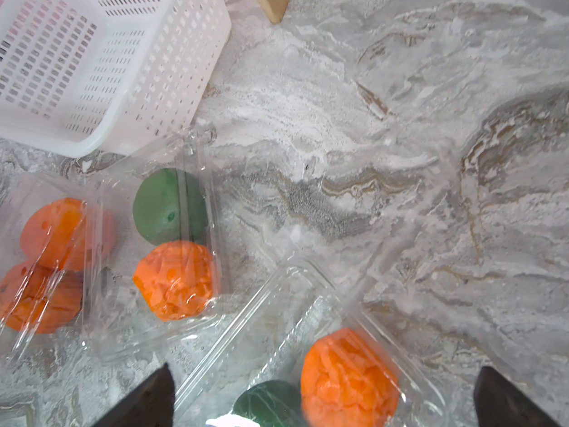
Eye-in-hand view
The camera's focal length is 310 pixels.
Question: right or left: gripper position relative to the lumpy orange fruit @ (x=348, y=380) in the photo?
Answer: left

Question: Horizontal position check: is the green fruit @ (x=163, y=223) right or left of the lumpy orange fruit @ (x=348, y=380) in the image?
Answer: left

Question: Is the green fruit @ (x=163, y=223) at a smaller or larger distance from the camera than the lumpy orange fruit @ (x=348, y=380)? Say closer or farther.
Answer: farther

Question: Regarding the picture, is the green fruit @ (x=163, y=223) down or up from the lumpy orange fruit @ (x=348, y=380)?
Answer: up

